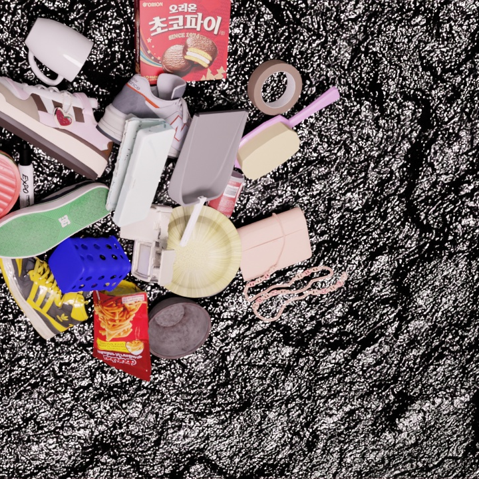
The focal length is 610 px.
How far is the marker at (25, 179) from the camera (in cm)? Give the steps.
Edge pixels: (24, 143), (26, 207)
Real size parallel to the image plane: about 11.1 cm
Size in pixels = sqrt((26 - 24)^2 + (207 - 143)^2) = 64 px
Depth = focal length * real size / size in pixels = 610 * 11.1 / 64 = 105.8 cm
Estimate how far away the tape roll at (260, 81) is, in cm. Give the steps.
Edge pixels: (274, 59), (274, 115)
Real size parallel to the image plane: about 10.1 cm
Size in pixels = 115 - 59 = 56 px
Depth = focal length * real size / size in pixels = 610 * 10.1 / 56 = 110.0 cm
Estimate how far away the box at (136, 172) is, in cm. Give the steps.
Edge pixels: (152, 119), (122, 227)
Real size parallel to the image plane: about 18.4 cm
Size in pixels = sqrt((152 - 122)^2 + (227 - 119)^2) = 112 px
Depth = focal length * real size / size in pixels = 610 * 18.4 / 112 = 100.2 cm
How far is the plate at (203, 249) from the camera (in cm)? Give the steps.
Edge pixels: (203, 206), (203, 297)
Real size parallel to the image plane: about 17.5 cm
Size in pixels = 297 - 206 = 91 px
Depth = focal length * real size / size in pixels = 610 * 17.5 / 91 = 117.3 cm
